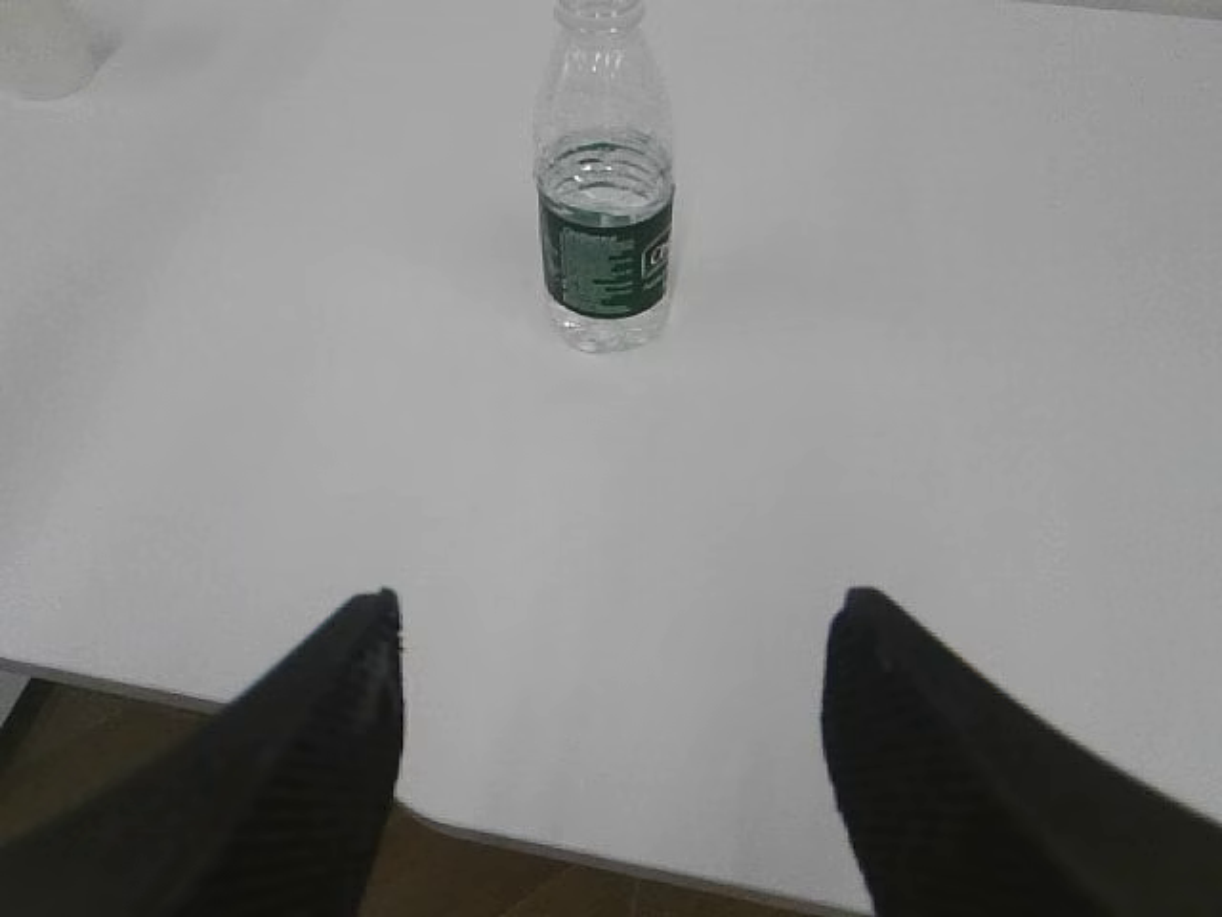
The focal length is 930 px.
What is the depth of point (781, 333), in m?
0.46
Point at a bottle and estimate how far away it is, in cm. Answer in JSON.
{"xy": [604, 180], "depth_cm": 38.3}
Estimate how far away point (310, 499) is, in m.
0.40
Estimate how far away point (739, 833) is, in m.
0.32
